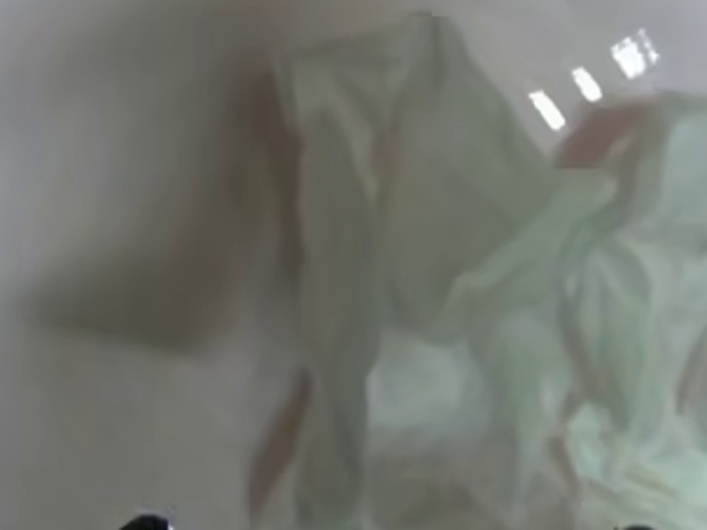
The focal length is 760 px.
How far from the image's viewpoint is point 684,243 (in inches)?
4.33

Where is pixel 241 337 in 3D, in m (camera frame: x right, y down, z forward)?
(-0.018, 0.012, 0.124)

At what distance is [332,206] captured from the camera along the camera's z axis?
106mm

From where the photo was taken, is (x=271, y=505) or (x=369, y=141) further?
(x=271, y=505)

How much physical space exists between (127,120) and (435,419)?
65 millimetres

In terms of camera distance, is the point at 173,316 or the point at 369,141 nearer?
the point at 369,141

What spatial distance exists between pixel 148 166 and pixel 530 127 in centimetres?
5.9

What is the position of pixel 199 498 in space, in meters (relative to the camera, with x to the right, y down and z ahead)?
(-0.026, 0.040, 0.130)

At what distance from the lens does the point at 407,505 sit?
11.7 centimetres

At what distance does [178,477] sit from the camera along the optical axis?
5.10 inches

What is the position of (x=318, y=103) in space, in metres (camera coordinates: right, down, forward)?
(-0.005, -0.021, 0.103)

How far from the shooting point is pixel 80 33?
11.5cm

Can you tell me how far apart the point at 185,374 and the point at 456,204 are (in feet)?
0.180

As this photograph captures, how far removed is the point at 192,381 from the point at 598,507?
0.223 feet

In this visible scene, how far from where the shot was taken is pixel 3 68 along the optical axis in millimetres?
116

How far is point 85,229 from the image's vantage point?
0.399ft

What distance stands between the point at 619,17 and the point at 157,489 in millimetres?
105

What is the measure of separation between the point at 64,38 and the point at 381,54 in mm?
49

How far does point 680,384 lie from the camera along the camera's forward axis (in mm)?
114

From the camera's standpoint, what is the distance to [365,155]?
10.3 cm

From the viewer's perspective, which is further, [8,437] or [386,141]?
[8,437]
